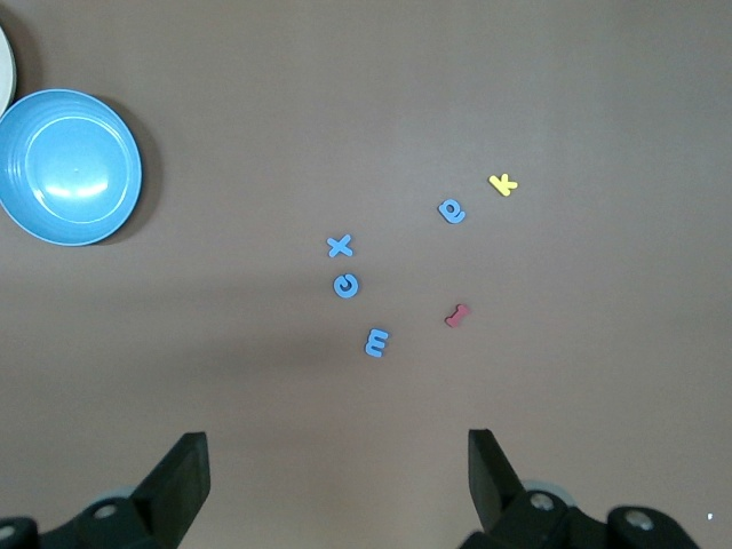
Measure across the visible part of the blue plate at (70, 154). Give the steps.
Physical size ≈ 19.6 cm
Opposite edges: (70, 90), (70, 245)
Size in the image = 245 − 90 = 155 px
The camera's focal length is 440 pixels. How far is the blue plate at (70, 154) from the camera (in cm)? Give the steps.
Distance from the camera = focal length × physical size / size in the image = 440 × 19.6 / 155 = 55.6 cm
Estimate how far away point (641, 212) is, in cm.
57.8
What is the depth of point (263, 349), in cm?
61.5
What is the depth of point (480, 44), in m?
0.557
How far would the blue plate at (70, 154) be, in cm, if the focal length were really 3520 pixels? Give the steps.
Distance from the camera = focal length × physical size / size in the image = 3520 × 19.6 / 155 = 445.1 cm
